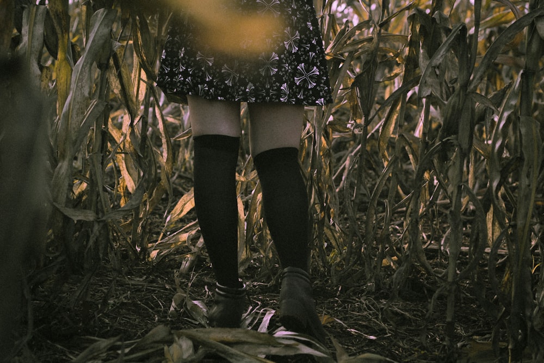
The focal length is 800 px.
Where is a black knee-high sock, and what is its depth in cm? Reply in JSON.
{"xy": [218, 202], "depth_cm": 205.4}
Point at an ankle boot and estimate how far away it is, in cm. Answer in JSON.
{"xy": [299, 305], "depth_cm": 202.4}
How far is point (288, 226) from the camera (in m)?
2.075
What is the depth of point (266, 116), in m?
2.090
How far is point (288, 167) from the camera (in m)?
2.090
